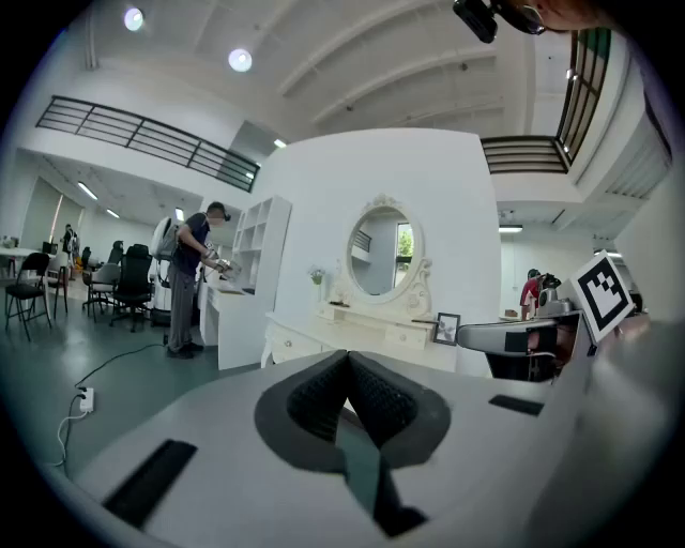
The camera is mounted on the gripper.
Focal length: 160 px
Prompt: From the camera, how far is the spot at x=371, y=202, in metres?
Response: around 1.023 m

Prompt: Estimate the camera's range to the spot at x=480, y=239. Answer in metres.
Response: around 0.666 m

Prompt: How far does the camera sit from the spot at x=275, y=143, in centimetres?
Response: around 368.5 cm

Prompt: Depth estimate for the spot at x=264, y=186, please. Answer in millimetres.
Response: around 2688 mm

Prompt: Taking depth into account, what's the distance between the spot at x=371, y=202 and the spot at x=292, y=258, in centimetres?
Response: around 97.2 cm

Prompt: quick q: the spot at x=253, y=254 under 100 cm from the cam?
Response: no

